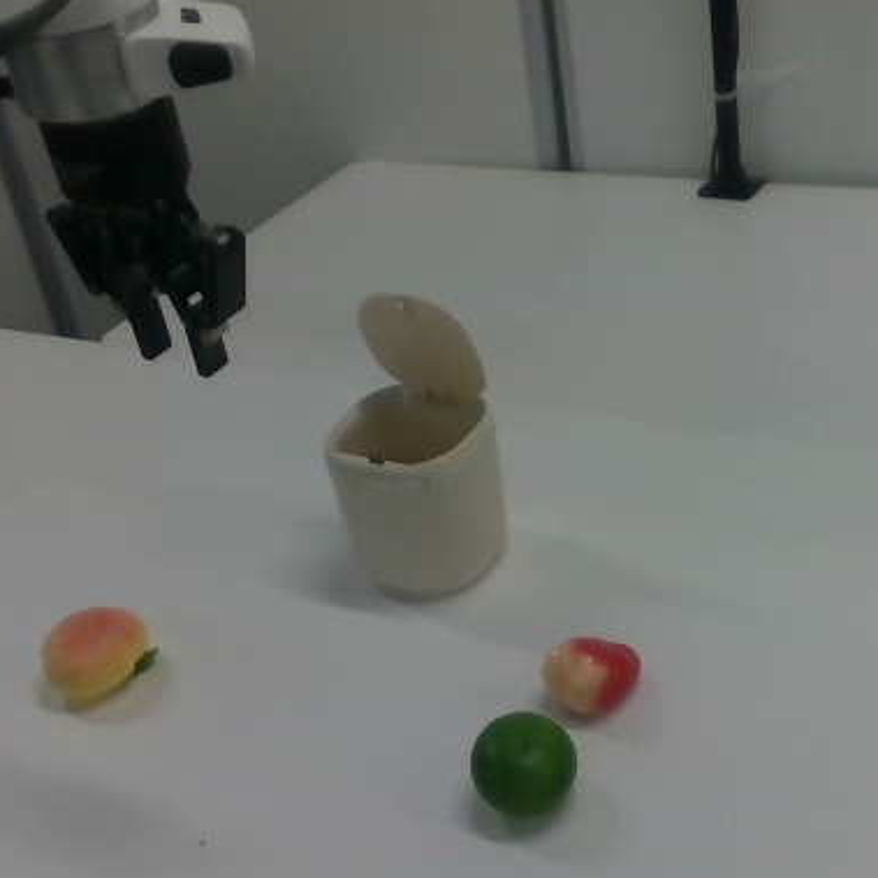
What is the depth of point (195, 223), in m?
0.811
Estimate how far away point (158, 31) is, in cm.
74.2
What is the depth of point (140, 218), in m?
0.815
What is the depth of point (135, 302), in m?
0.880
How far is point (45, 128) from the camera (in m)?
0.780
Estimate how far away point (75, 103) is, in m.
0.742
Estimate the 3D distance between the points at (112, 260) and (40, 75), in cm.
13.5
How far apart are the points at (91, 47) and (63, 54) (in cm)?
1.5
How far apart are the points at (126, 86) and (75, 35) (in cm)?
3.7
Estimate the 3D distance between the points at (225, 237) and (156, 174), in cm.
5.1
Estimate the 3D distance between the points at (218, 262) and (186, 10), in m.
0.138
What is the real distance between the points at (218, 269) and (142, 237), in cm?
5.0
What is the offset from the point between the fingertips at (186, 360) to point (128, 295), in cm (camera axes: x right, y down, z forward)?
-3.0, -3.8, -2.4
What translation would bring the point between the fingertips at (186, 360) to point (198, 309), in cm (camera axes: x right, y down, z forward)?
2.0, -2.6, -5.2
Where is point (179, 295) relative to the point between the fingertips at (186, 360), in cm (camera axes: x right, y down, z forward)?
1.1, -3.3, -6.3
